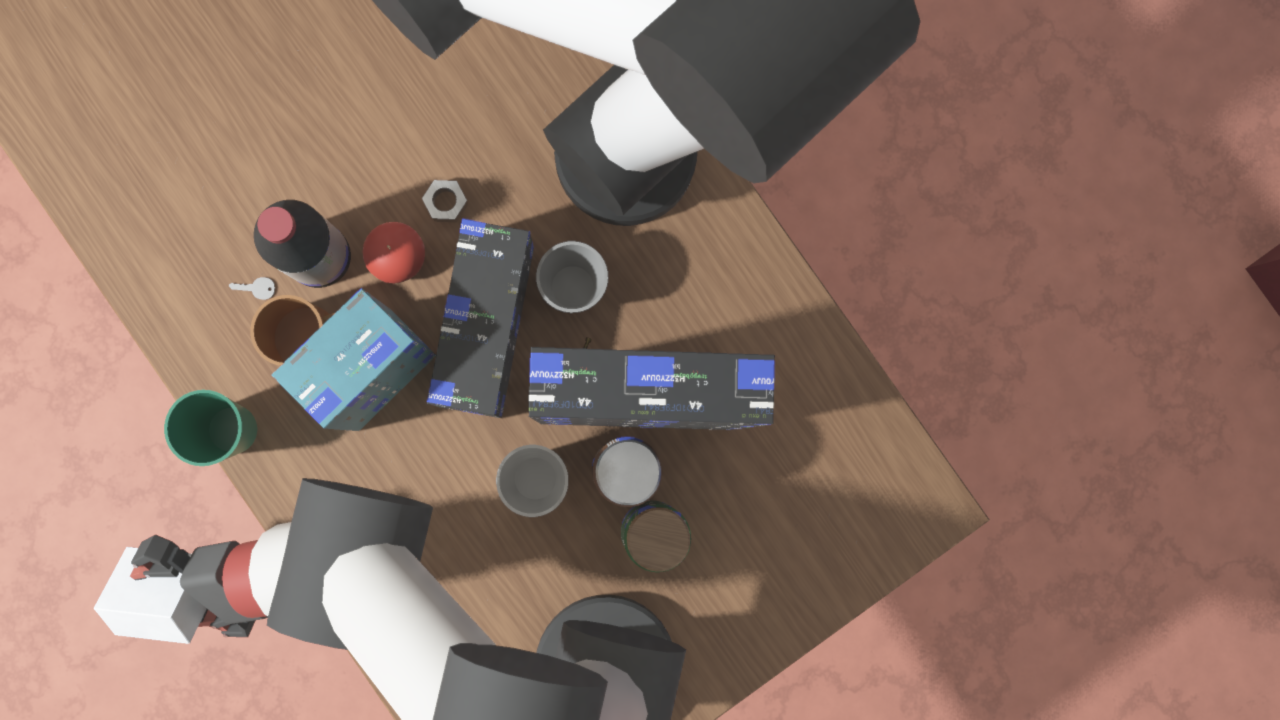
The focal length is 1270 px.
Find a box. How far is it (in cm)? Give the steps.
Location: (651, 388)
Edge pixels: (530, 385), (773, 392)
Size in the image = √((773 - 530)² + (392 - 385)²) = 243 px
True size ≈ 19.1 cm
Distance from the camera = focal length × true size / size in the image = 1270 × 19.1 / 243 = 99.8 cm
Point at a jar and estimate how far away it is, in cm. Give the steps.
Location: (627, 471)
Edge pixels: (592, 472), (662, 472)
Size in the image = 662 - 592 = 70 px
True size ≈ 6.3 cm
Distance from the camera = focal length × true size / size in the image = 1270 × 6.3 / 70 = 114.3 cm
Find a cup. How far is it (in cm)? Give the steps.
Location: (532, 480)
Edge pixels: (496, 481), (567, 481)
Size in the image = 567 - 496 = 71 px
True size ≈ 7.1 cm
Distance from the camera = focal length × true size / size in the image = 1270 × 7.1 / 71 = 127.0 cm
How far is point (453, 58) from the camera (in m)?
1.300
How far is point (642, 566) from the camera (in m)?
1.159
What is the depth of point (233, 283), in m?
1.271
